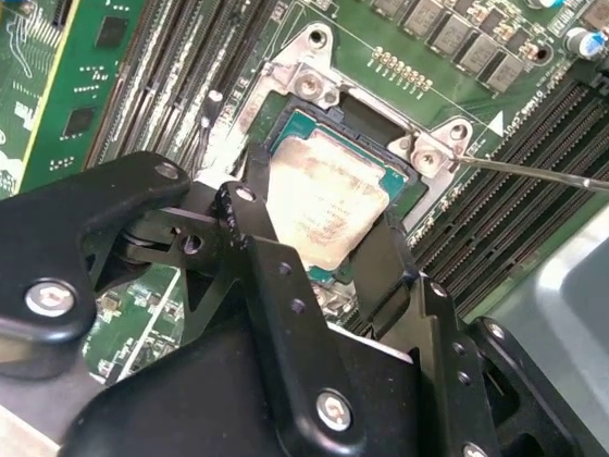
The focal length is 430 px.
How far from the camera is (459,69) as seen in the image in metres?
0.136

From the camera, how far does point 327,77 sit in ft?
0.446

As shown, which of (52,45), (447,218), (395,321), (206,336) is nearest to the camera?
(206,336)

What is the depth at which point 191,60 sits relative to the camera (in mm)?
136

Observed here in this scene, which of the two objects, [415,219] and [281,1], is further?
[415,219]

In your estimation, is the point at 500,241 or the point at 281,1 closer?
the point at 281,1

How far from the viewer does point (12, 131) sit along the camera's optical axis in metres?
0.151

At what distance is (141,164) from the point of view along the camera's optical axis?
10.1 centimetres

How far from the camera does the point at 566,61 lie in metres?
0.134

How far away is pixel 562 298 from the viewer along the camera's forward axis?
160 millimetres

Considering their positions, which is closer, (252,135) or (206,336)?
(206,336)

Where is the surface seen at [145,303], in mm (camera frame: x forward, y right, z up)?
(189, -71, -33)

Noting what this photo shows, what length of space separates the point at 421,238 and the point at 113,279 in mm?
112

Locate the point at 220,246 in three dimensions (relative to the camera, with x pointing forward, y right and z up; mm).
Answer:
(105, -21, -4)

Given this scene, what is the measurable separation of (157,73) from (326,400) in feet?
0.386

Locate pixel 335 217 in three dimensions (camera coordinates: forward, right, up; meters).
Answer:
(0.154, 0.011, 0.004)

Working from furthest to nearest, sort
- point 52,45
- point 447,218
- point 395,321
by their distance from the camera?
point 447,218 > point 52,45 > point 395,321

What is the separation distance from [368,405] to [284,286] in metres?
0.025

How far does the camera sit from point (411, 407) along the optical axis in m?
0.081

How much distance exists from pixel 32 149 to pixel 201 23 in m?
0.062

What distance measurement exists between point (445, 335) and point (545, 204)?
88mm

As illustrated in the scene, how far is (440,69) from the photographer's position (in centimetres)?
13.6

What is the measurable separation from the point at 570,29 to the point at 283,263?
0.379ft
